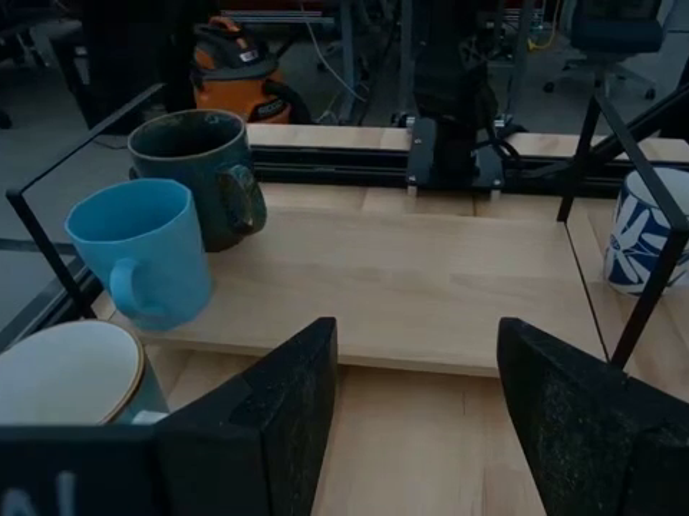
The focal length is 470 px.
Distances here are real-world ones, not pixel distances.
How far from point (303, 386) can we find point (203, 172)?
342mm

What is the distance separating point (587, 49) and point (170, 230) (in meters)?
3.099

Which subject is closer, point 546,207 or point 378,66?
point 546,207

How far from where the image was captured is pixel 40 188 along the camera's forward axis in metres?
2.474

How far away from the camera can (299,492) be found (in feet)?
0.250

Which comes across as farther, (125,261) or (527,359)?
(125,261)

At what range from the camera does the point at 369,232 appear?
0.476 m

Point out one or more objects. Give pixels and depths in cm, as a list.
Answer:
- board (409, 280): 41.6 cm

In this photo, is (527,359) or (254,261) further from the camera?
(254,261)

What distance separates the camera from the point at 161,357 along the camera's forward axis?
430 mm

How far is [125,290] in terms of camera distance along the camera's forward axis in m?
0.317

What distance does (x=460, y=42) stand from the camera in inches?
19.31

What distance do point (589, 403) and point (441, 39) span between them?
505mm

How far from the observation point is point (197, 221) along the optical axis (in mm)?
382

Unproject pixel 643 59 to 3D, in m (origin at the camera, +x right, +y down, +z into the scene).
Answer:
(2.182, -1.453, 3.205)

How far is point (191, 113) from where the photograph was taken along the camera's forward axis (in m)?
0.448

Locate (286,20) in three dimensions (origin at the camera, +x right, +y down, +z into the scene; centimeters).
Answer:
(-39.5, -163.6, 324.9)

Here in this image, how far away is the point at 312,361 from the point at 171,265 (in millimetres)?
299
